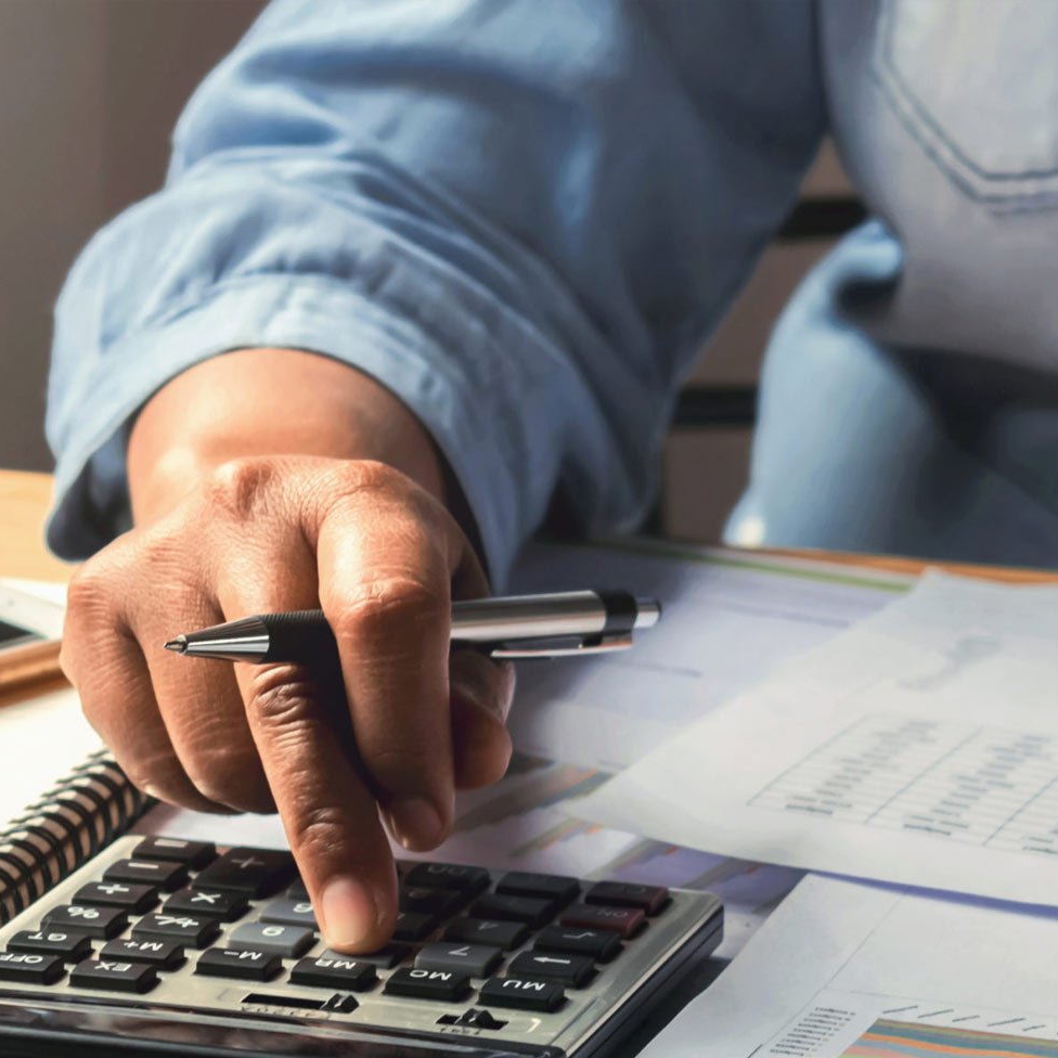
For this image, determine the depth of the shirt cuff at <304, 332>. Reply in plain English.
83.5 cm or so.
Which lies at the greater depth: the spot at <546, 155> or the silver pen at <466, 627>? Reply in plain English.
The spot at <546, 155> lies farther out.
What is the depth value of the pen clip at <558, 646>? Reply in plain English.
Depth: 71.2 cm.
What's the distance from my viewpoint to the spot at <255, 959>? Reply in plain English.
Approximately 60.1 cm.
Depth ordering question: the spot at <927, 825> in front of the spot at <108, 993> relative to the camera?
no
